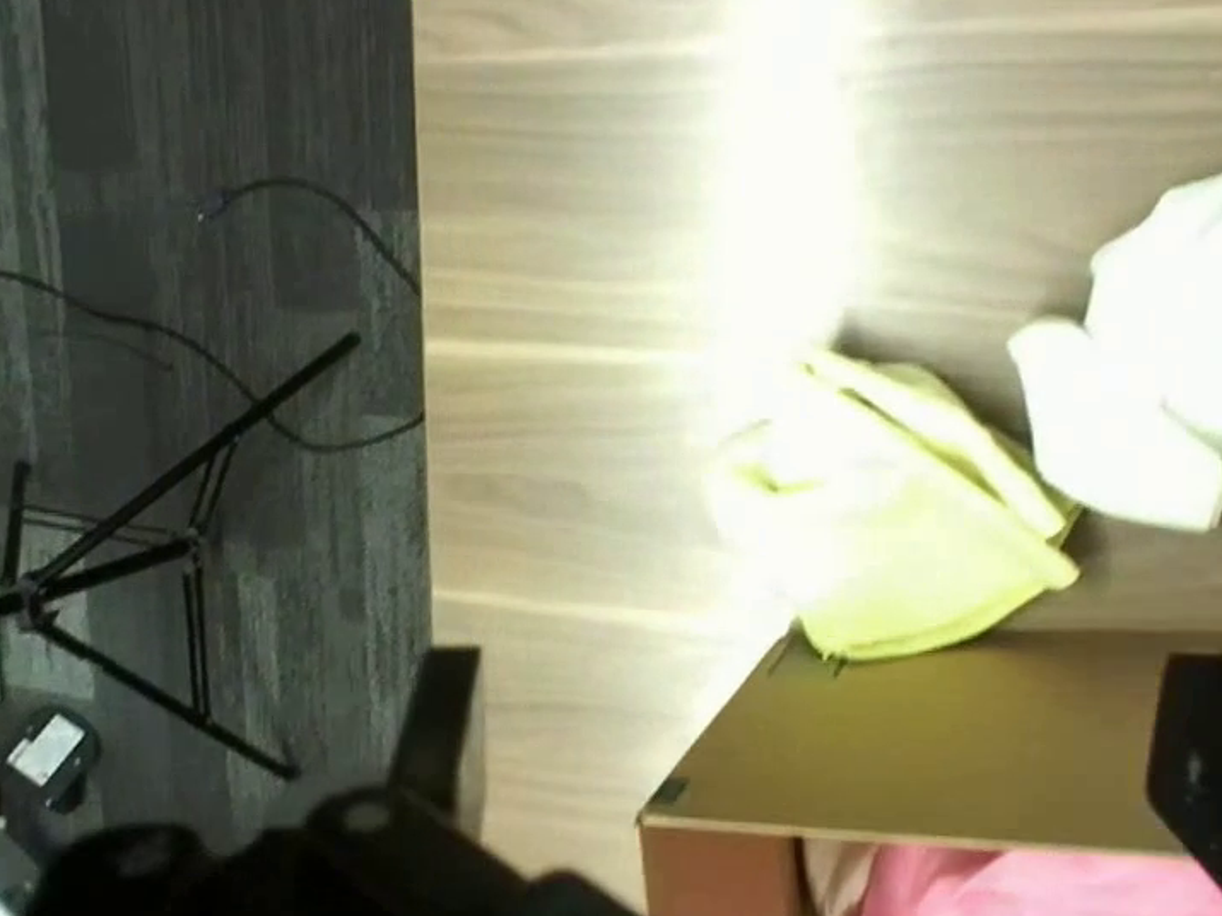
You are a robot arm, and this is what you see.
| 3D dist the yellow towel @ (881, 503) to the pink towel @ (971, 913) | 8.9 in |
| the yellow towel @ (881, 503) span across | 6.5 in |
